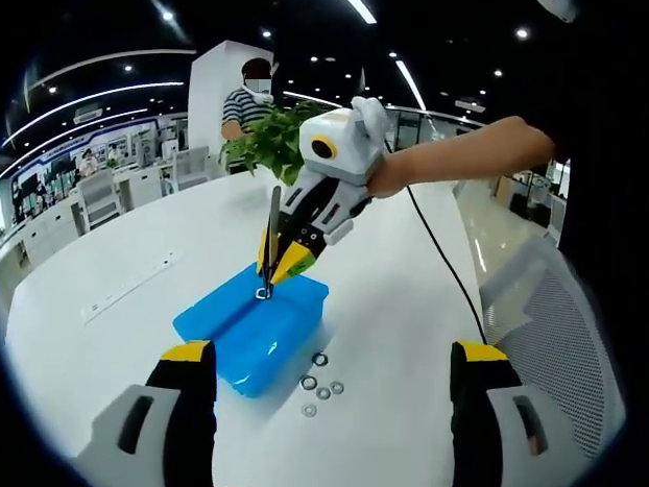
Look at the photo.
Out of the point at (x=208, y=261) and the point at (x=298, y=199), the one further from the camera is the point at (x=208, y=261).
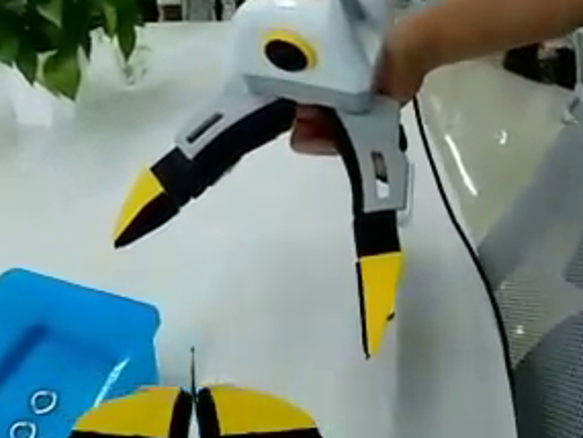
Out of the point at (x=205, y=39) and the point at (x=412, y=222), the one further from the camera is the point at (x=205, y=39).
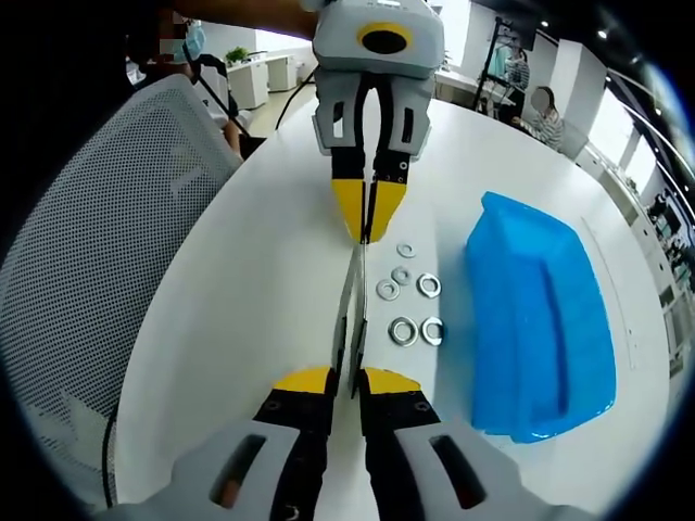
Out of the point at (x=291, y=383) and the point at (x=211, y=127), the one further from the camera is the point at (x=211, y=127).
